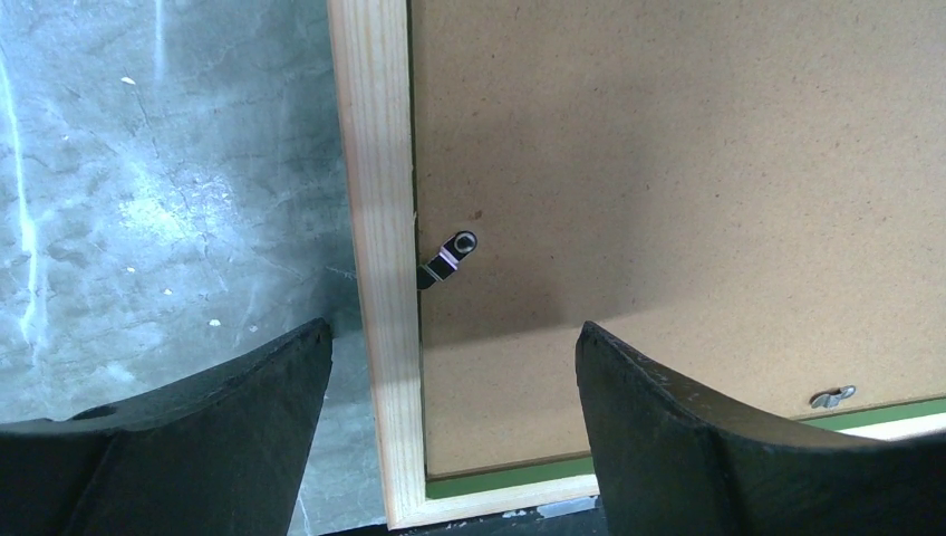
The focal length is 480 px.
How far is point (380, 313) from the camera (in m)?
0.141
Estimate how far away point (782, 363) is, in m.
0.193
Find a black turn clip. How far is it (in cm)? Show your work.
Position in the image: (447, 255)
Edges: (417, 288), (474, 234)
Span in pixels = √((474 - 417)² + (288 - 234)²) = 79 px
Actual span ≈ 2.3 cm
Distance = focal length × actual span / span in pixels = 480 × 2.3 / 79 = 14.0 cm
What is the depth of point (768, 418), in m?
0.079
